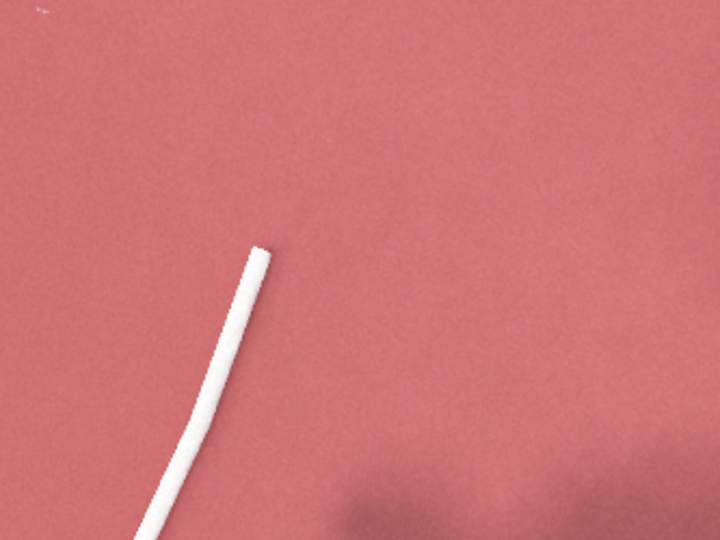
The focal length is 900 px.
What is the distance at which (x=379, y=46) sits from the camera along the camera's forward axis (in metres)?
0.181

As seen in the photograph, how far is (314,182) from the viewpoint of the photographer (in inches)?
7.06

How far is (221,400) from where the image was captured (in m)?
0.176

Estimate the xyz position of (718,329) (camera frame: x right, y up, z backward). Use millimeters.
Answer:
(57, -9, -139)

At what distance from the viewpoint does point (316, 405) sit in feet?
0.547

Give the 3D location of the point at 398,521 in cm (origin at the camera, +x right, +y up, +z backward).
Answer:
(0.7, -4.4, -15.4)

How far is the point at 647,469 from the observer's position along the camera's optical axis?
0.138 m

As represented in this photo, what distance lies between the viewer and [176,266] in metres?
0.189

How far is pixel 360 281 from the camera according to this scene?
16.9 centimetres

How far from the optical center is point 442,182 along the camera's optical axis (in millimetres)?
167

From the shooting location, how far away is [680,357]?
140 millimetres
